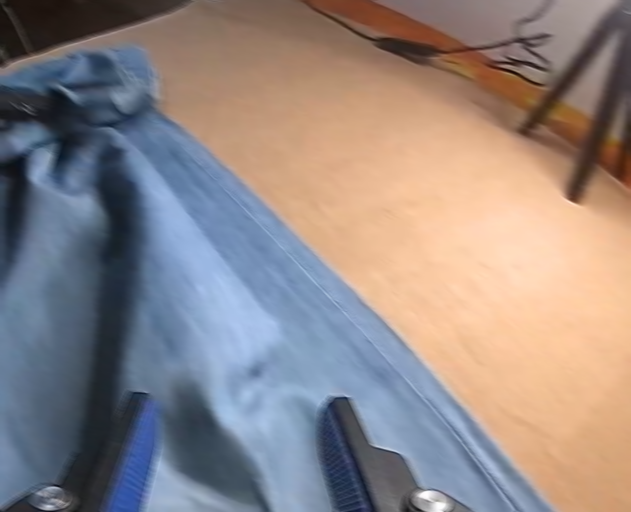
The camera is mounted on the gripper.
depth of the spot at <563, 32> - 440 mm
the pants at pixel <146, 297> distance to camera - 243 mm
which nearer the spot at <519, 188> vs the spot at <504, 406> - the spot at <504, 406>
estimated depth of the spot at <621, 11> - 299 mm
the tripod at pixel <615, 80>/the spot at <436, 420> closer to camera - the spot at <436, 420>
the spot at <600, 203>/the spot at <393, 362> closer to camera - the spot at <393, 362>
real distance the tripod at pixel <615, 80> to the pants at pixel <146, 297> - 368 mm
